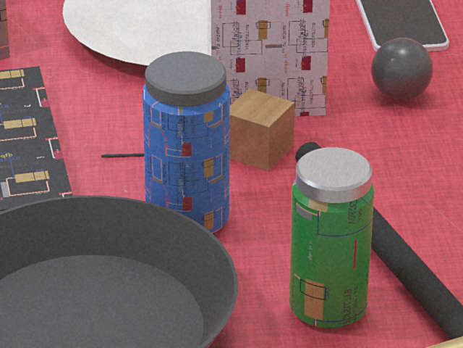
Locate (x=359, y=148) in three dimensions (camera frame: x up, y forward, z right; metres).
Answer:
(0.023, 1.624, 0.115)

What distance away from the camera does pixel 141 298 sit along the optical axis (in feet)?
4.715

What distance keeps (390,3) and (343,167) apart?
50.5 centimetres

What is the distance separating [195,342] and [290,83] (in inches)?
13.38

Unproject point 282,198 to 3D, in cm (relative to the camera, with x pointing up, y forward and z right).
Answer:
(-2.1, 155.9, 4.4)

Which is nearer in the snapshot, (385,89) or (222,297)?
(222,297)

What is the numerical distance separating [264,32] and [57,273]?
307mm

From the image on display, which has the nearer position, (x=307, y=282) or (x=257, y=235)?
(x=307, y=282)

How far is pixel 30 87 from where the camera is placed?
166.0 centimetres

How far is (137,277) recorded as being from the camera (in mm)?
1460

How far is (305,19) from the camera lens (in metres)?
1.609

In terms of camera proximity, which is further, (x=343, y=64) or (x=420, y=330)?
(x=343, y=64)

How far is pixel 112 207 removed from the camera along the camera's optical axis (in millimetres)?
1480

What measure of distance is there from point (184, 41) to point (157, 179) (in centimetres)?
32.3

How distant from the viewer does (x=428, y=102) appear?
1688mm

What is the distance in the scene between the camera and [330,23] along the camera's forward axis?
5.937 ft

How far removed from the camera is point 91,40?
68.77 inches
